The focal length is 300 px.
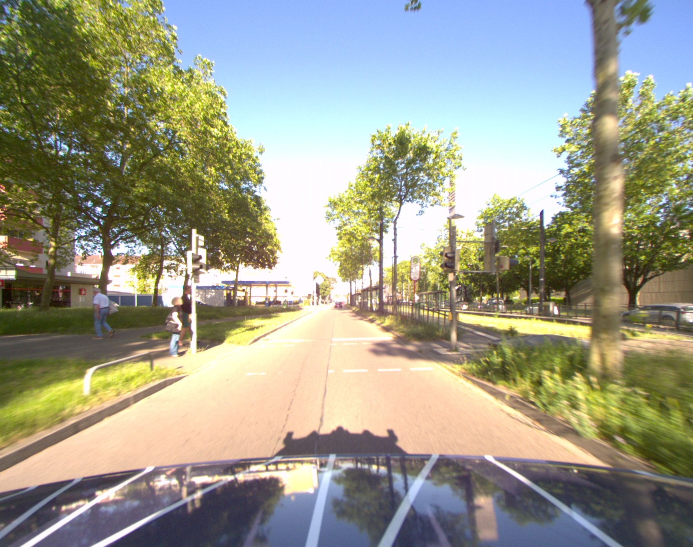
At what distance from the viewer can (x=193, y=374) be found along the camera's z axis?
269 inches

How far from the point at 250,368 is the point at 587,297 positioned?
56751 mm

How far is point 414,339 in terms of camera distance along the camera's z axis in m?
11.1

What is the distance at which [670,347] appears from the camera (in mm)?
10084

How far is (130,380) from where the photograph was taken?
17.8 ft

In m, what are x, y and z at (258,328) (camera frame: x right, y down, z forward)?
(-4.55, 2.85, 15.23)

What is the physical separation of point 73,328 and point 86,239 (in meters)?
12.8

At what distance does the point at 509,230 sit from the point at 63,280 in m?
46.1

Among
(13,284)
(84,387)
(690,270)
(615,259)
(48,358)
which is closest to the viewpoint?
(615,259)

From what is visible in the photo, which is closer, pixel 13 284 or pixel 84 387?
pixel 84 387

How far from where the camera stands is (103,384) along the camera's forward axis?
5.07 m

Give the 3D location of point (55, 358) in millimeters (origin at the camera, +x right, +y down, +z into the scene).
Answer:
(-7512, 2170, 7305)

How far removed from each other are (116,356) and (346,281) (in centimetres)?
7112

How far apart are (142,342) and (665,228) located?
44472mm

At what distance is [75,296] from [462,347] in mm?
45112

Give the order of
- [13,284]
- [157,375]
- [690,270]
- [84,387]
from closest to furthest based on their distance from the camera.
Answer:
[84,387]
[157,375]
[13,284]
[690,270]

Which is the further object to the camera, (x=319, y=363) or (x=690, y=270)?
(x=690, y=270)

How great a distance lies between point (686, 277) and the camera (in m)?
35.7

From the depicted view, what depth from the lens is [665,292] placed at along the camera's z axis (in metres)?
37.6

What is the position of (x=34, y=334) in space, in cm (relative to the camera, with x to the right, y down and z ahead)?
(-1218, 237, 1112)

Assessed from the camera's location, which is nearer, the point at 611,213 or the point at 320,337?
the point at 611,213

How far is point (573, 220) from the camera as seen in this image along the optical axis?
38.0 meters

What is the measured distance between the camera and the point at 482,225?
3011 centimetres
